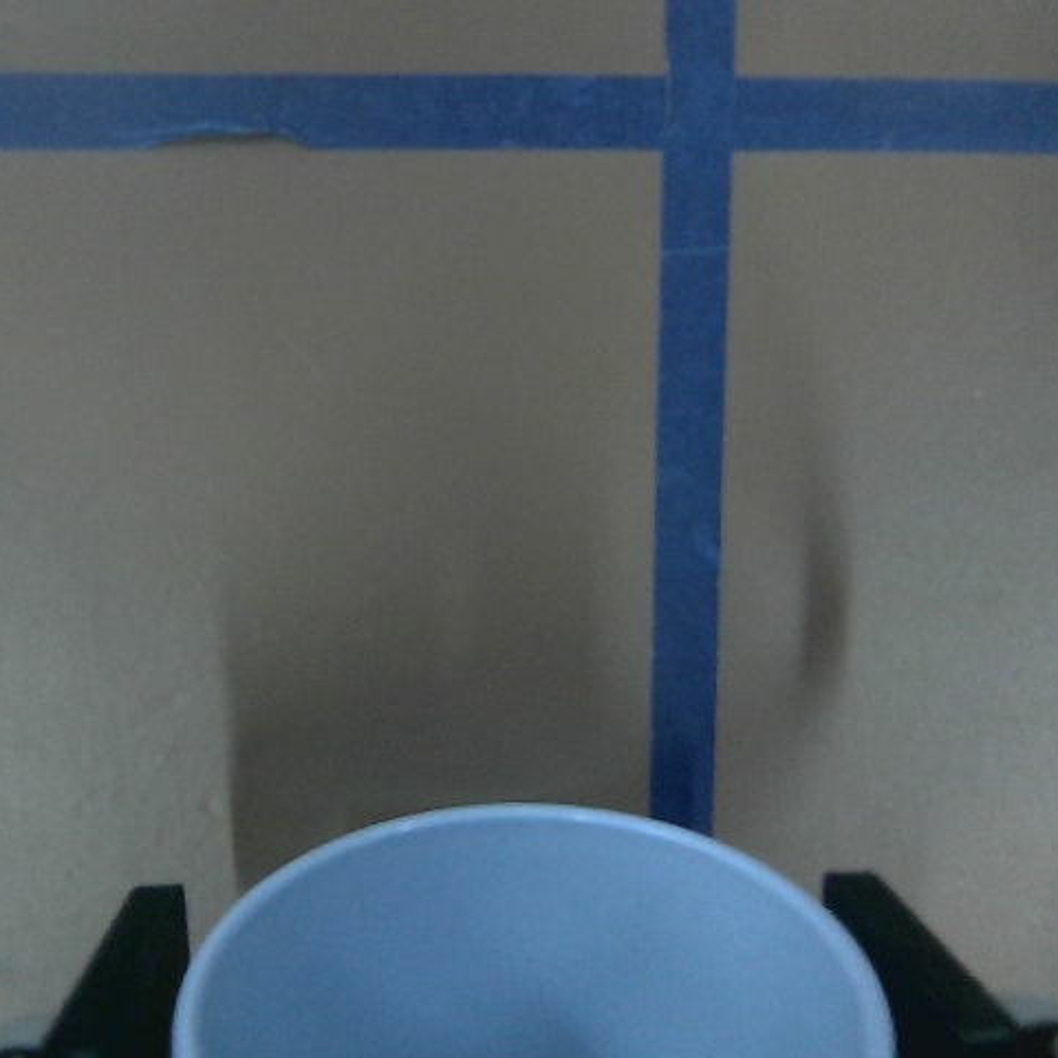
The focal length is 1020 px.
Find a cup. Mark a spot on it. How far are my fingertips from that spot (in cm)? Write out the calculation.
Where the fingertips would meet: pixel (497, 900), depth ≈ 16.0 cm
Cup: pixel (492, 931), depth ≈ 14.8 cm
Forward = object depth − fingertip depth = 14.8 − 16.0 = -1.2 cm
Right of the fingertips ≈ -0.2 cm
Down from the fingertips ≈ 0.0 cm
Distance = √(forward² + right² + down²) = √((-1.2)² + (-0.2)² + 0.0²) = 1.2 cm
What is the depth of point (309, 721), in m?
0.153
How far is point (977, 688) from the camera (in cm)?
15.8
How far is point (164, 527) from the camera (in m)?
0.148
